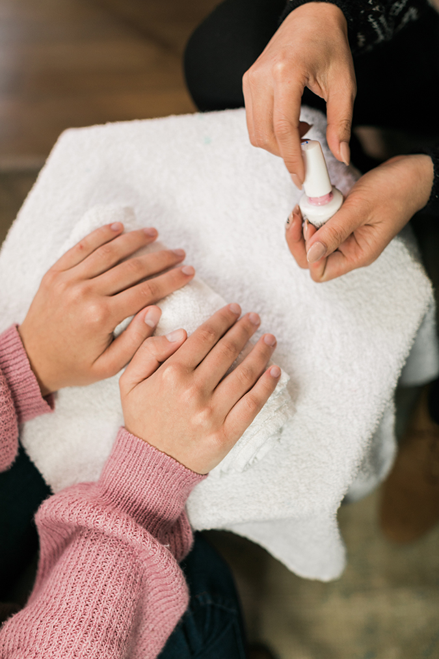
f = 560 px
How far into the scene is the sweater cuff at column 146, row 482, counting from the camera?
A) 221 mm B) 1058 mm C) 483 mm
C)

How far into the scene is the white bottle cap, counting from the camera?
A) 218 mm B) 102 mm C) 466 mm D) 48 mm
C)

How far into the scene is the nail polish bottle at column 318, row 187, counting from the camera?
A) 477 mm B) 711 mm
A)

How far into the scene is the spot at pixel column 321, row 60, counting from the camera?
A) 304 mm B) 484 mm
B)

How far into the scene is the spot at pixel column 67, row 271, counting from the camera?
A) 528 mm B) 2336 mm C) 1110 mm D) 251 mm
A)

How far into the scene is the spot at pixel column 380, row 61, counting from the camera?
A) 5816 mm B) 2829 mm C) 1376 mm D) 669 mm
D)

